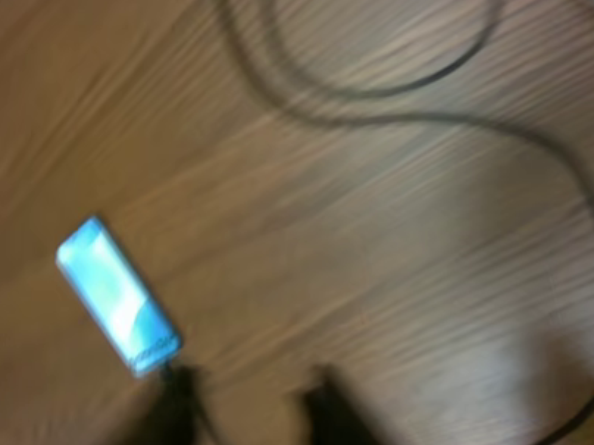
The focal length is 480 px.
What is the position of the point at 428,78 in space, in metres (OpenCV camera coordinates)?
(0.094, -0.103, 0.346)

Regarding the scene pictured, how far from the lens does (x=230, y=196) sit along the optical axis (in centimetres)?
41.7

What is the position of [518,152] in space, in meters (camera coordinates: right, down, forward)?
(0.153, -0.049, 0.341)

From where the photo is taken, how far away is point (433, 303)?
0.385 meters

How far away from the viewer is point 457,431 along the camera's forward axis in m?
0.406

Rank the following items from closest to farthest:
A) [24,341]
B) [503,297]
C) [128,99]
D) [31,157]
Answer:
[503,297]
[128,99]
[31,157]
[24,341]

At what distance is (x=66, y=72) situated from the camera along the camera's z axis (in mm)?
438

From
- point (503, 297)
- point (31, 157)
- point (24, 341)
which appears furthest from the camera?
point (24, 341)

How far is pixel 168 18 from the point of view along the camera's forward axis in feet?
1.292

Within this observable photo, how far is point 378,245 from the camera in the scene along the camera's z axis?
1.271ft

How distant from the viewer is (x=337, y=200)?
1.273ft

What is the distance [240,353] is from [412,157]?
0.240m

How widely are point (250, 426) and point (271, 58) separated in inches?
13.64

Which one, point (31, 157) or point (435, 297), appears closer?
point (435, 297)

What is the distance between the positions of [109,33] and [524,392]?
1.504ft

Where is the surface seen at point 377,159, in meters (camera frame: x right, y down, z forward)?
(0.061, -0.049, 0.371)

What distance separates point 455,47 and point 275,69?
13.3 centimetres

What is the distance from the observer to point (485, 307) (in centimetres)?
37.4

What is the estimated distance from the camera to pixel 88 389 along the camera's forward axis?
53.0 centimetres

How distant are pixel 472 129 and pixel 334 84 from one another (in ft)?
0.347

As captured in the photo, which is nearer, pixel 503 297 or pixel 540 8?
pixel 540 8

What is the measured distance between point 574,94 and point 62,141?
0.438m
